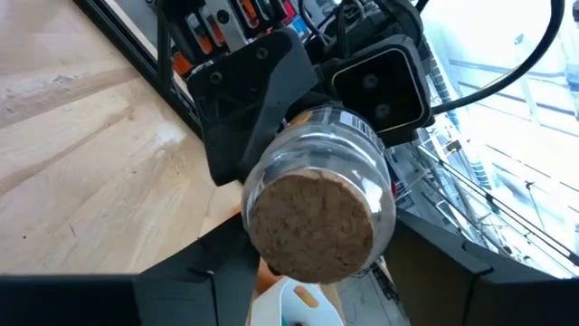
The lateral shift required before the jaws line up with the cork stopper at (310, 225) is 0.5 cm left.
